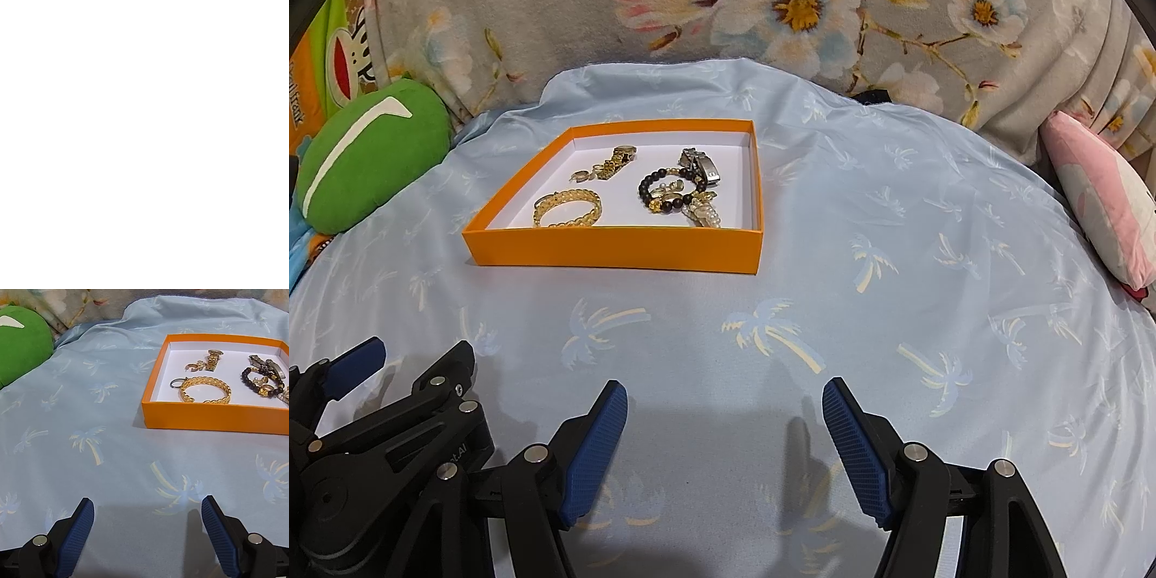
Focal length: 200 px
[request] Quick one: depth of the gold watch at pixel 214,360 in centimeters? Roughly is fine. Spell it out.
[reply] Twenty-six centimetres
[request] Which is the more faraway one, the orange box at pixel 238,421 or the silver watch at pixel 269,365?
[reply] The silver watch
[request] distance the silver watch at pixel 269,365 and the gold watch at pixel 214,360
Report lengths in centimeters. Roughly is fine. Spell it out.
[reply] Eight centimetres
